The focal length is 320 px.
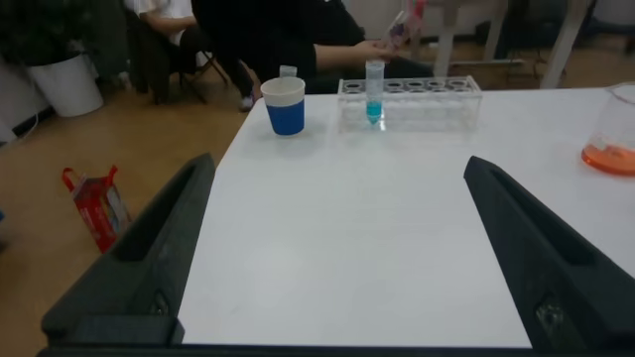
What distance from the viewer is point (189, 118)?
2301 mm

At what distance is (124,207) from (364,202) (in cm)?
129.4

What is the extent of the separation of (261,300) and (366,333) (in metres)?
0.114

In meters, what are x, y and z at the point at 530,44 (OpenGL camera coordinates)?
(1.954, 1.191, -2.834)

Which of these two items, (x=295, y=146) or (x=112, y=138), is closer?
(x=295, y=146)

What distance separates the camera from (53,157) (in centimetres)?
203.9

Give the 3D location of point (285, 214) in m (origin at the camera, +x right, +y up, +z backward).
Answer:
(-0.036, -0.051, -0.441)

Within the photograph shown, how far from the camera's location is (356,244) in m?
0.390

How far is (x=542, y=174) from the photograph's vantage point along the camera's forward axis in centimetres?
45.9

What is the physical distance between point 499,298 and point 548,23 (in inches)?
132.79

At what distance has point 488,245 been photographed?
0.371 meters

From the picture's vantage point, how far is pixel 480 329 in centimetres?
29.9

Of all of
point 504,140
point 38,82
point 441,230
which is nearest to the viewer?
point 441,230

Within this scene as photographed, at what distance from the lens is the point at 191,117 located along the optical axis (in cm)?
231.1

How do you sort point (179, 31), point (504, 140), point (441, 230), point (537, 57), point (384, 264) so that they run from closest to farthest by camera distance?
point (384, 264)
point (441, 230)
point (504, 140)
point (179, 31)
point (537, 57)

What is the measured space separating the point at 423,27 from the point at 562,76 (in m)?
1.413

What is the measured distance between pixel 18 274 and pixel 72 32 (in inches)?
63.77

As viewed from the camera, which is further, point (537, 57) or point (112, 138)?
point (537, 57)

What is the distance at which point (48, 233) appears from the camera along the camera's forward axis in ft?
4.842

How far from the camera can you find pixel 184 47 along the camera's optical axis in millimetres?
2283

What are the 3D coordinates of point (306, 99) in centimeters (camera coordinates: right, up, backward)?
(-1.2, 17.2, -71.1)

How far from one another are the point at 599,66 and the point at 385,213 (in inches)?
117.95

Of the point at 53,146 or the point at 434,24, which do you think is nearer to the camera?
the point at 53,146
